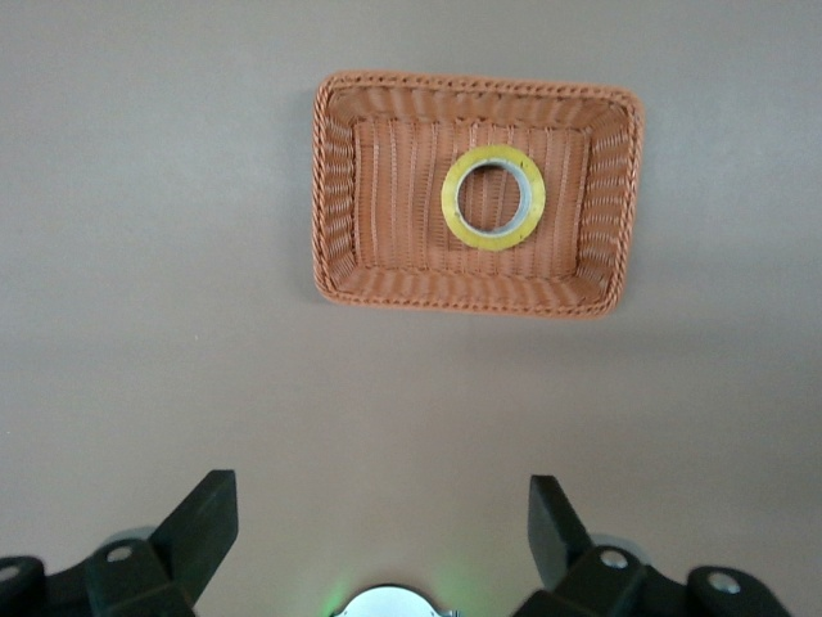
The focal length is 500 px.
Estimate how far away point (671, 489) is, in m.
0.679
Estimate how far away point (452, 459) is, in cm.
67.4
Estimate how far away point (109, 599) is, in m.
0.092
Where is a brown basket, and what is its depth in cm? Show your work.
Pixel: (392, 131)
Opposite edges: (313, 184), (635, 204)
Apparent span = √((635 − 313)² + (204 − 184)²) = 323 px
Actual span ≈ 34.7 cm
Depth = focal length × actual span / apparent span = 500 × 34.7 / 323 = 53.7 cm
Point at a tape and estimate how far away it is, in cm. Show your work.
Pixel: (506, 157)
Opposite edges: (493, 145), (493, 250)
Apparent span = 250 − 145 = 105 px
Actual span ≈ 11.1 cm
Depth = focal length × actual span / apparent span = 500 × 11.1 / 105 = 52.9 cm
